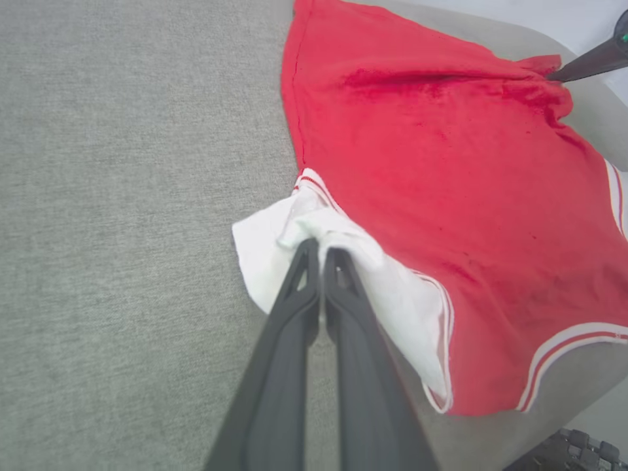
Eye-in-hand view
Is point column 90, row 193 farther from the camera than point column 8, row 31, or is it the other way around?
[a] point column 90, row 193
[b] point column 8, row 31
b

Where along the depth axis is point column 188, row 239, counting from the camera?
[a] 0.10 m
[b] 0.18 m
b

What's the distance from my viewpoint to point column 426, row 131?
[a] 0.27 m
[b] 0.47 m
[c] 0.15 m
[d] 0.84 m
a

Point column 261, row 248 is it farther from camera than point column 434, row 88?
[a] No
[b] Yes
a

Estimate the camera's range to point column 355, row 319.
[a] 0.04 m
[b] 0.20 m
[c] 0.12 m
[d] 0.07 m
d

